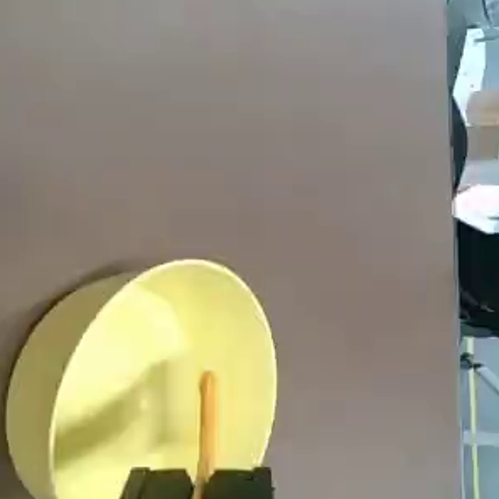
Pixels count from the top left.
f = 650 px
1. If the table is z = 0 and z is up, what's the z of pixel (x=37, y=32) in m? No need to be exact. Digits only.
0.00
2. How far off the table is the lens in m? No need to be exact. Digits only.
0.21
